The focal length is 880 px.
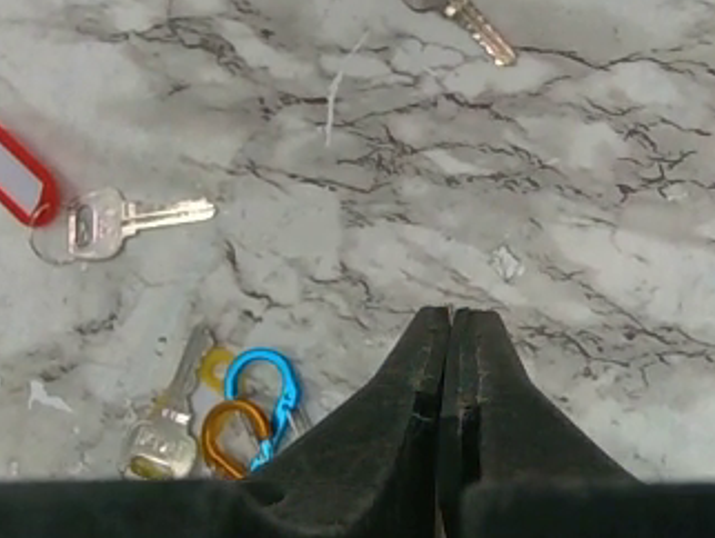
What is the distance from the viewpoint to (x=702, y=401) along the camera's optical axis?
244 mm

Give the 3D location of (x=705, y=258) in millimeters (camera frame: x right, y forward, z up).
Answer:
(104, 250, 3)

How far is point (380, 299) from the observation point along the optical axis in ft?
0.913

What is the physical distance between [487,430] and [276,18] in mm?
242

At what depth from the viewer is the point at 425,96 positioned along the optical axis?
28.5cm

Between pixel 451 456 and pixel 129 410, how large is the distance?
227 mm

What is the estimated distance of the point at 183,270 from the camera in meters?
0.300

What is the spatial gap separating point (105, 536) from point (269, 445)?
0.246m

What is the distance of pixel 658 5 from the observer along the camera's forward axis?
266mm

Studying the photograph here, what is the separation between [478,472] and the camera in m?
0.081

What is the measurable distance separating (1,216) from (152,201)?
0.186ft

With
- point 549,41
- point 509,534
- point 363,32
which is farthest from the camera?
point 363,32

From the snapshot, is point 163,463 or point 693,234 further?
point 163,463

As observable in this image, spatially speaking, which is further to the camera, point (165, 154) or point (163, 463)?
point (165, 154)

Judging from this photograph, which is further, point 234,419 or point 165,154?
point 165,154

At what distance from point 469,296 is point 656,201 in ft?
0.211

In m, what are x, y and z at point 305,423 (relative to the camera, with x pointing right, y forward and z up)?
(-0.015, 0.278, -0.047)

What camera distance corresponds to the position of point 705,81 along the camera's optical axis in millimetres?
258

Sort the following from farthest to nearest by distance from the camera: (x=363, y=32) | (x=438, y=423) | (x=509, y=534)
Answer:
(x=363, y=32), (x=438, y=423), (x=509, y=534)

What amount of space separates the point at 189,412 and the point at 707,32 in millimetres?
203

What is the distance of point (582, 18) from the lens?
0.895 ft

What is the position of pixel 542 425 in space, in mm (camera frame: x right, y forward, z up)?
(20, 92, -17)

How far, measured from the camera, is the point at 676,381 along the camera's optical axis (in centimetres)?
24.7
